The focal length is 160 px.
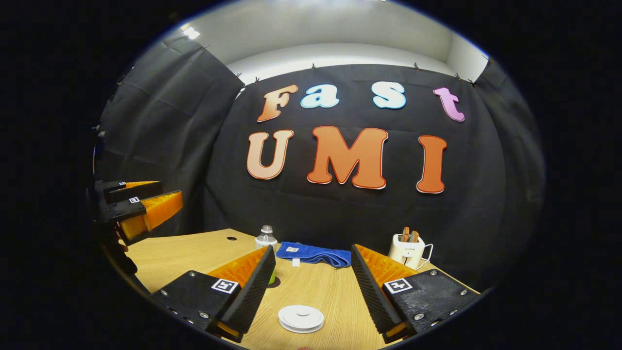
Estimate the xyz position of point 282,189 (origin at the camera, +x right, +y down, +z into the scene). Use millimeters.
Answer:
(-153, 62, 769)

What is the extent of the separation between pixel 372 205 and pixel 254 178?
2.083 feet

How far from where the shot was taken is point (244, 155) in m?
0.89

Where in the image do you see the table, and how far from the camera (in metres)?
(195, 250), 0.451 metres

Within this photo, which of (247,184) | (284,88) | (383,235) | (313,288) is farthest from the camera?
(284,88)

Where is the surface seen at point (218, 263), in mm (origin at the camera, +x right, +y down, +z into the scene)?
(-351, 358, 419)

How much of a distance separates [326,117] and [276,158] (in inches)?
14.30

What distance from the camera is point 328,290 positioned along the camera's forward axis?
14.13 inches

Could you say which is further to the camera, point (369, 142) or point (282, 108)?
point (282, 108)

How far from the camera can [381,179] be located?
2.061ft

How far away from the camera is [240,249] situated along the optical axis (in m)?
0.60

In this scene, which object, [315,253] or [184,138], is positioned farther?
[184,138]

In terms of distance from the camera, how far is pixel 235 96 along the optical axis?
1.16 meters

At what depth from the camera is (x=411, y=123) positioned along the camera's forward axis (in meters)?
0.61

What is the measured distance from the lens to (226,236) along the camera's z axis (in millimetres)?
700

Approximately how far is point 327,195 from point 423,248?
18.80 inches

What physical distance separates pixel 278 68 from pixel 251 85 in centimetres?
31.6

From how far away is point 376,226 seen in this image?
0.62m
